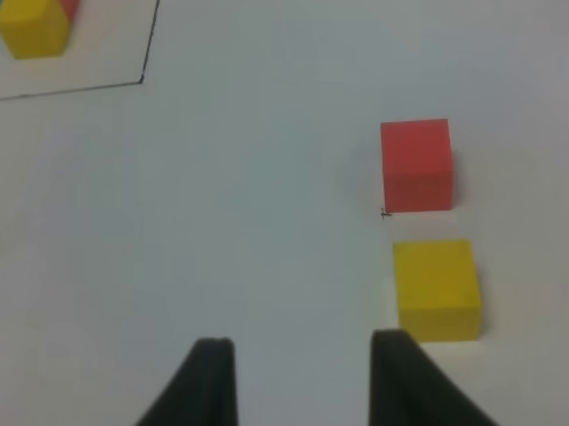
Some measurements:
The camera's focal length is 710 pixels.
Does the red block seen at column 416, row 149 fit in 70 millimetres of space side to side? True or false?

true

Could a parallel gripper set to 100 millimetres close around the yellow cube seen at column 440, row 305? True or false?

true

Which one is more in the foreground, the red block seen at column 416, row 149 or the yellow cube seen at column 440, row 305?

the yellow cube

